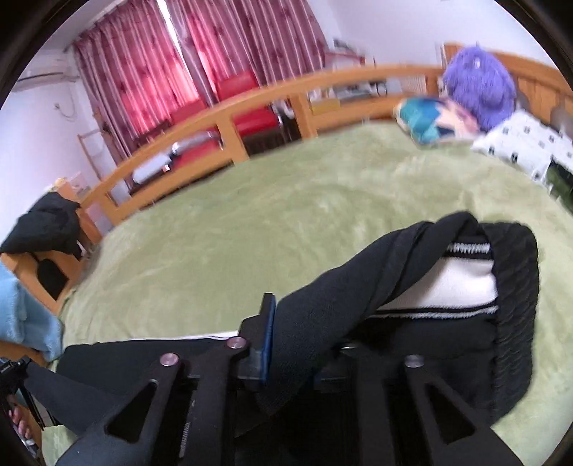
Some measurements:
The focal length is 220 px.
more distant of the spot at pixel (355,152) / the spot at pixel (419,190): the spot at pixel (355,152)
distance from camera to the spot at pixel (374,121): 74 cm
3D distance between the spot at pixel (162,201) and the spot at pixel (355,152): 72 cm
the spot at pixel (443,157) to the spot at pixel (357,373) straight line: 63 cm
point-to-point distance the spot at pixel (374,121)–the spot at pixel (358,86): 102 cm
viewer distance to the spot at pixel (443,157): 47 cm
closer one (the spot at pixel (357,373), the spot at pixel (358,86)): the spot at pixel (357,373)
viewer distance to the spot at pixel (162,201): 76 cm
